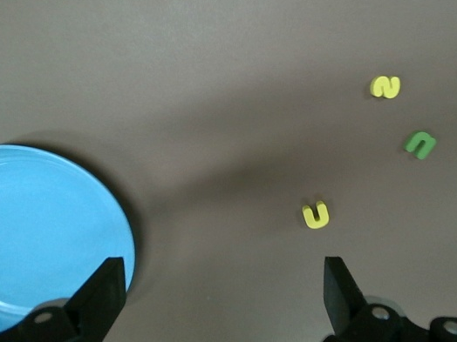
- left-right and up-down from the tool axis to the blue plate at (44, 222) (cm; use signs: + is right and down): -17.7, 2.9
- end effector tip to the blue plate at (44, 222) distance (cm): 22.8
